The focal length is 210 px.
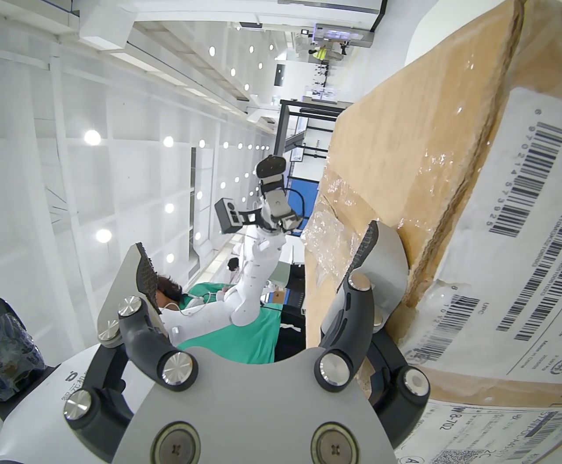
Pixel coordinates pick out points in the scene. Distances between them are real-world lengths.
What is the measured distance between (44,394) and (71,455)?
116mm

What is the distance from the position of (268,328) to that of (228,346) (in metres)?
0.161

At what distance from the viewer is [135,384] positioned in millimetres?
397

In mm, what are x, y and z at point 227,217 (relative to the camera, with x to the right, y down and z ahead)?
(-71, -21, 399)

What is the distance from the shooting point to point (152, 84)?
386.1cm

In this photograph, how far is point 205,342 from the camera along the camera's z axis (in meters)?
0.790

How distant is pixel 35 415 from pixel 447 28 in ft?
3.070

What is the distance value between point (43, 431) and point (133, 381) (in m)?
0.141

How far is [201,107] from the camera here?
211.30 inches

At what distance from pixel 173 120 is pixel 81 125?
76.40 inches

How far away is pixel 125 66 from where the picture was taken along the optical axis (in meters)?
3.256

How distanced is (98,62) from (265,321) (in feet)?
13.794

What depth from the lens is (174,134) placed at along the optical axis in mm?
4678

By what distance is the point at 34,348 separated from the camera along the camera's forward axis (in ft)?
1.404

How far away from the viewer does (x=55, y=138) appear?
260.4 cm

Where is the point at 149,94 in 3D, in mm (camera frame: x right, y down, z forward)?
(-2106, -2509, 3853)

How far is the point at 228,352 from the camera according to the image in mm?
774

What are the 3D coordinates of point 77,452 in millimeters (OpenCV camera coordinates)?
(-272, 327, 283)
